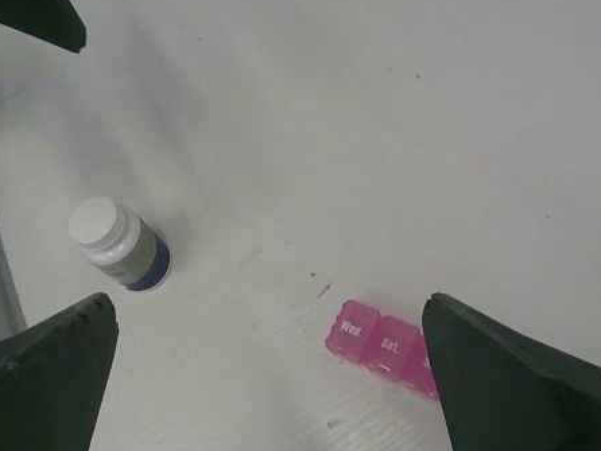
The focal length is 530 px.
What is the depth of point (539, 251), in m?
0.377
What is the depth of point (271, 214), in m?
0.443
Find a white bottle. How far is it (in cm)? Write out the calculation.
Pixel: (113, 236)
Edge pixels: (96, 265), (142, 220)
Apparent size = sqrt((142 - 96)**2 + (265 - 220)**2) = 64 px
Actual size ~ 4.7 cm
Distance = focal length * actual size / apparent size = 530 * 4.7 / 64 = 38.9 cm
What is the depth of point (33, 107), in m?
0.576
